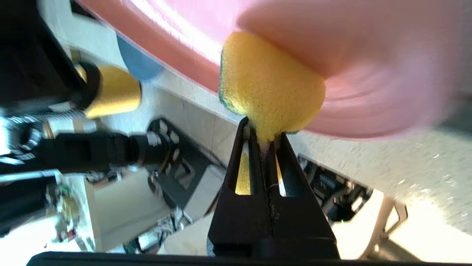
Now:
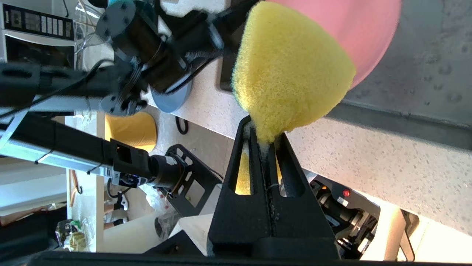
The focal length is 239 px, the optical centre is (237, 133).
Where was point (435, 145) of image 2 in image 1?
out of view
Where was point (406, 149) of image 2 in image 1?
[462, 154]
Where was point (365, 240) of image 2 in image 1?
[360, 198]
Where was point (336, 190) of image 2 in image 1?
hidden
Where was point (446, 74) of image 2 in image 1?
out of view
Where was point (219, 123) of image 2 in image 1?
[208, 99]
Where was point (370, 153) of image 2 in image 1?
[407, 153]
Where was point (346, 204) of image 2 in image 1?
hidden
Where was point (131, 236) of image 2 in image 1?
[125, 195]
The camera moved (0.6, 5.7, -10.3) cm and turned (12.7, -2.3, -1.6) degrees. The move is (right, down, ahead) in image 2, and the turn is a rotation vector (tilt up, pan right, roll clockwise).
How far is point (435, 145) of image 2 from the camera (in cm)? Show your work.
In image 1: out of view, so can't triangulate
Depth by eye ≈ 30.0 cm
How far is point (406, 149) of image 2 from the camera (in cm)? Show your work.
In image 1: (462, 154)
Lens distortion: small
Without the rotation = (462, 154) rotated by (-12.7, 2.3, 1.6) degrees = (491, 219)
Parallax in x = 491 − 406 = 85 px
Pixels from centre = 491 − 237 = 254 px
Depth = (focal length × move right − pixels from centre × move ahead) / parallax = (239 × 0.6 − 254 × (-10.3)) / 85 = (143.4 − (-2616.2)) / 85 = 2759.6 / 85 = 32.5 cm
